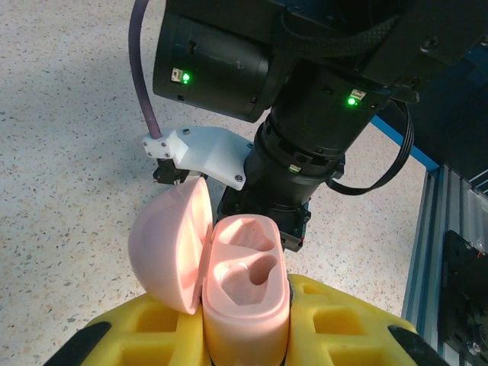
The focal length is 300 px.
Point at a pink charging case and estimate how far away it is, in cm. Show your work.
Location: (248, 263)
Endpoints: (155, 199), (287, 338)
Apparent span = √((287 - 155)² + (338 - 199)²) = 192 px
True span ≈ 4.5 cm
Depth = focal length × true span / apparent span = 300 × 4.5 / 192 = 7.0 cm
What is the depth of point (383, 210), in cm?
44.2
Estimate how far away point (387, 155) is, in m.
0.547
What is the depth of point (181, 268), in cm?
6.0
